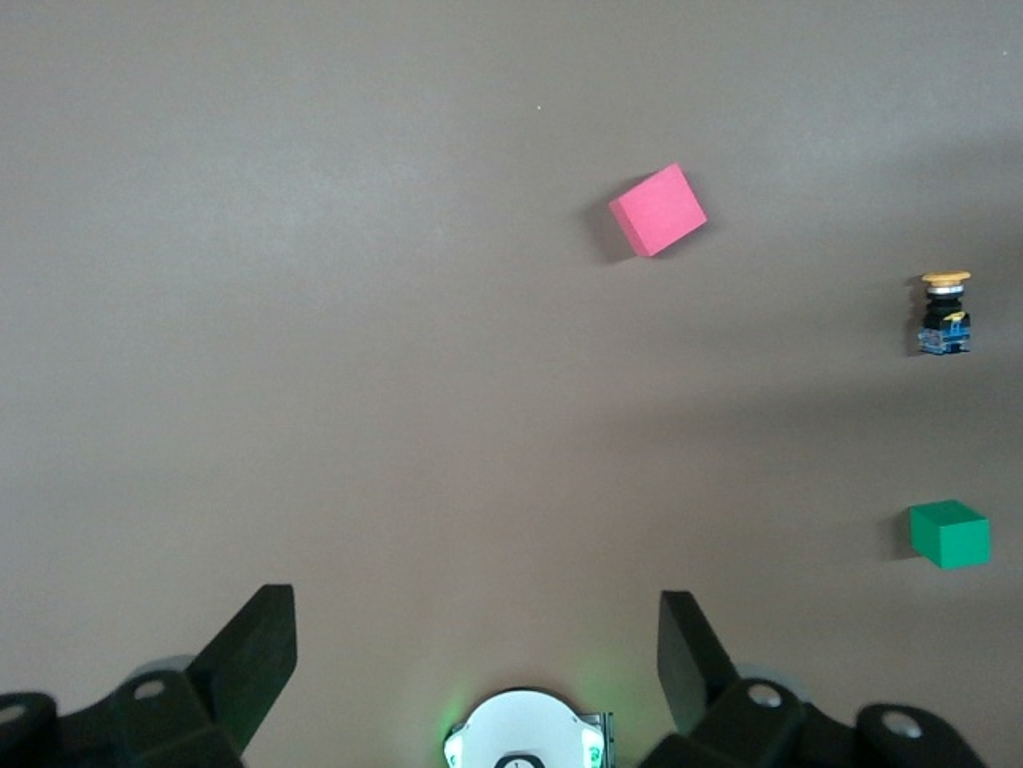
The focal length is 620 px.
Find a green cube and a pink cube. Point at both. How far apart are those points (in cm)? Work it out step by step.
Green cube: at (950, 535), depth ≈ 62.3 cm
Pink cube: at (659, 212), depth ≈ 54.6 cm
Gap in the image plane ≈ 43.7 cm
Depth gap = 62.3 − 54.6 = 7.7 cm
Straight-line distance = √(gap in the image plane² + depth gap²) = √(43.7² + 7.7²) = 44.4 cm
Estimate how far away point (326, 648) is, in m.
0.711
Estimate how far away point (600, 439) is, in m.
0.653
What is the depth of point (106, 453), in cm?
66.0
